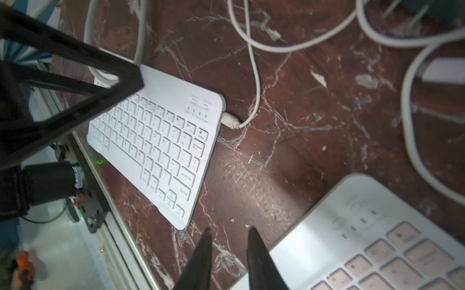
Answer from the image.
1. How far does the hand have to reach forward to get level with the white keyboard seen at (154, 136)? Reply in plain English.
Counting only the direction the gripper points, the white keyboard seen at (154, 136) is ahead of the jaw tips by 121 mm.
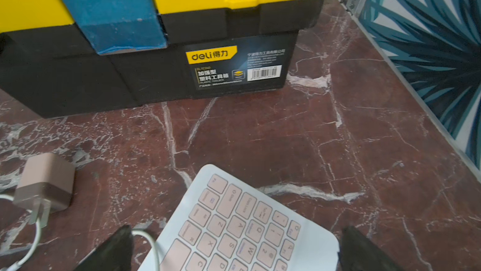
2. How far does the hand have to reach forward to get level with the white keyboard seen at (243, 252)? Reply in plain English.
Counting only the direction the gripper points, the white keyboard seen at (243, 252) is ahead of the jaw tips by 54 mm.
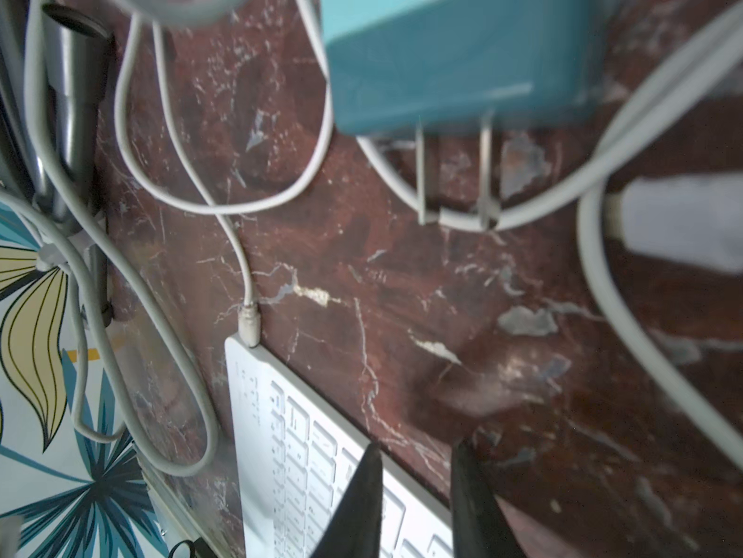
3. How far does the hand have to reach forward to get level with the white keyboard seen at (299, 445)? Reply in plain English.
Counting only the direction the gripper points, the white keyboard seen at (299, 445) is ahead of the jaw tips by 35 mm.
